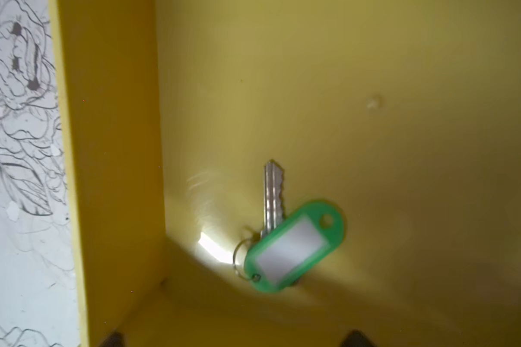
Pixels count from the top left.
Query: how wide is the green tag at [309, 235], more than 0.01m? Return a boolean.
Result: True
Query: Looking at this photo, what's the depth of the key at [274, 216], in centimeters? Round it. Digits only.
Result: 13
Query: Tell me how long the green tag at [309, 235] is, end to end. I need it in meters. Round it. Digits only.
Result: 0.05
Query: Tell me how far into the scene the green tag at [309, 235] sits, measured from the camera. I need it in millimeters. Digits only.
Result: 125
